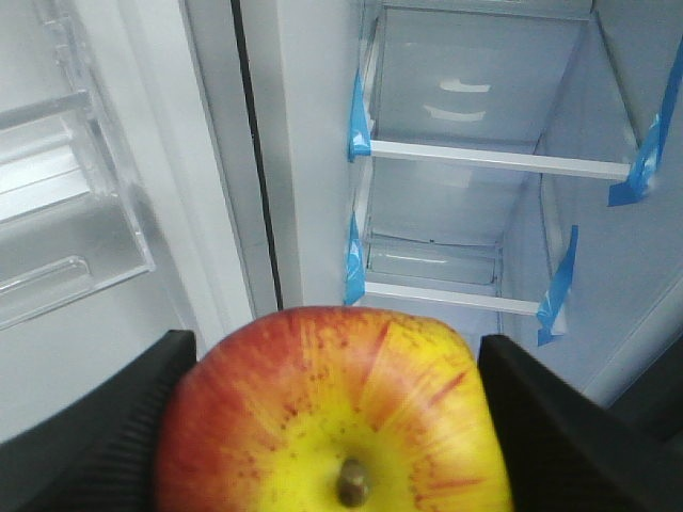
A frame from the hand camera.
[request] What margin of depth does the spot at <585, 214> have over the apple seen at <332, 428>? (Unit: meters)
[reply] 0.705 m
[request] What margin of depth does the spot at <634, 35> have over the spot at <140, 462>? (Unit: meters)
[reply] 0.623 m
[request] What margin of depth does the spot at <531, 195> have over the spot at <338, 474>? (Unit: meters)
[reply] 0.957 m
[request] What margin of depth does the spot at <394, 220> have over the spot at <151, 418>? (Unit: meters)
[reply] 1.170 m
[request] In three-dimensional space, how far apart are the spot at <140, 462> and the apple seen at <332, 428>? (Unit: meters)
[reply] 0.031 m
